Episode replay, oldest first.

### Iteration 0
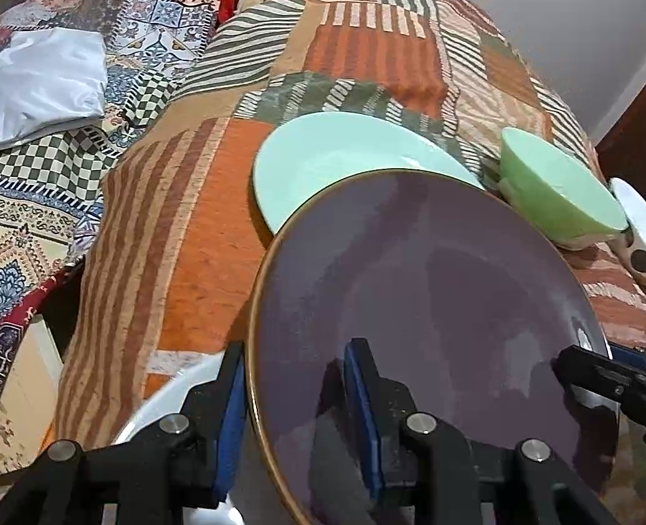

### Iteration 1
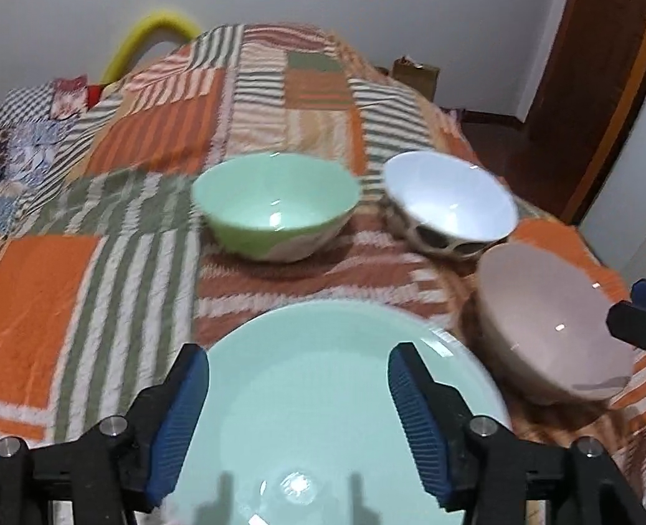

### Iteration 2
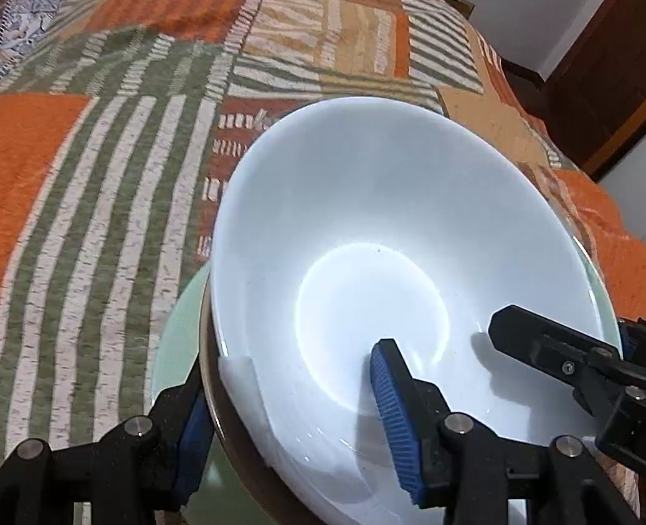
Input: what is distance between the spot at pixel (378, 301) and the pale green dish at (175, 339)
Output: approximately 3.1 in
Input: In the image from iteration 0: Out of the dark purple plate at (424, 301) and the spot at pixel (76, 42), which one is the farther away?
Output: the spot at pixel (76, 42)
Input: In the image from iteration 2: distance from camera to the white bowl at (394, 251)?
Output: approximately 6.0 in
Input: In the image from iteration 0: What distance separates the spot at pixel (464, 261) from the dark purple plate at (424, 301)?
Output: approximately 1.5 in
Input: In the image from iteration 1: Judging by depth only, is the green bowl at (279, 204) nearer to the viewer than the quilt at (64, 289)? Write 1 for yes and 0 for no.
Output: 0
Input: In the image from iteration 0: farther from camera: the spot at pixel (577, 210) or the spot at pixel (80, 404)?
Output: the spot at pixel (577, 210)
